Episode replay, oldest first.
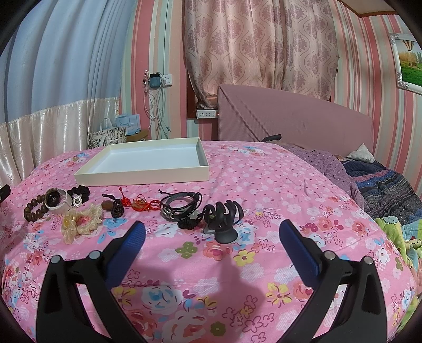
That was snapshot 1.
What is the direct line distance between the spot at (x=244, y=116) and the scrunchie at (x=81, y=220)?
Around 109.0 centimetres.

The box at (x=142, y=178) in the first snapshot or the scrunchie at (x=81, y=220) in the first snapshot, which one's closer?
The scrunchie.

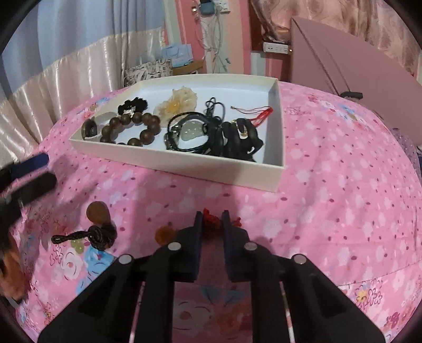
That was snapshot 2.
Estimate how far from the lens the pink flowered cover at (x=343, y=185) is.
Around 12.7 centimetres.

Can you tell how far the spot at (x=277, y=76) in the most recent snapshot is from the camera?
Around 80.5 centimetres.

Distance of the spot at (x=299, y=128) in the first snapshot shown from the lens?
Around 112.7 centimetres.

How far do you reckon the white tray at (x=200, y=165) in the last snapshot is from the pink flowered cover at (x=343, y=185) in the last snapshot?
Around 14.7 centimetres.

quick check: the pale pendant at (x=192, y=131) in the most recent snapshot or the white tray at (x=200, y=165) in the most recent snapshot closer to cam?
The white tray.

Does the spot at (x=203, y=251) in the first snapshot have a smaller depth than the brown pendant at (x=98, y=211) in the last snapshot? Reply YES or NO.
NO.

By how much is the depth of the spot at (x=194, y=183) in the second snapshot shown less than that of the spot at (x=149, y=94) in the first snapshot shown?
90.7 centimetres.

